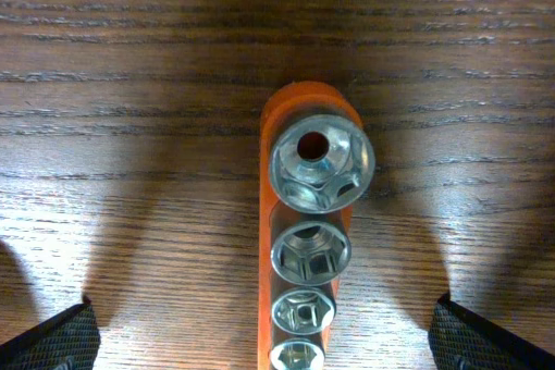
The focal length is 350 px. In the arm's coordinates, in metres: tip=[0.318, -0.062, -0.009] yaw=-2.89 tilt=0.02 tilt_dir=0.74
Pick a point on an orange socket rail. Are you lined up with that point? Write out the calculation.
Orange socket rail: at (303, 96)
Going straight down, the gripper lands at: (263, 316)
Error right in the picture ≈ 0.006 m
Error up in the picture ≈ 0.061 m
Picture right, in the arm's axes = (cos(yaw), sin(yaw)) = (cos(-2.89), sin(-2.89)) = (-0.969, -0.249)
Picture up, in the arm's axes = (-sin(yaw), cos(yaw)) = (0.249, -0.969)
Move = error right * picture right + error up * picture up = 0.006 * (-0.969, -0.249) + 0.061 * (0.249, -0.969) = (0.009, -0.061) m
Goal = tip + move = (0.318, -0.062) + (0.009, -0.061) = (0.327, -0.123) m
Distance to move = sqrt(0.009^2 + (-0.061)^2) = 0.062 m
Lined up (within 0.02 m)? 0.062 >= 0.02, so no
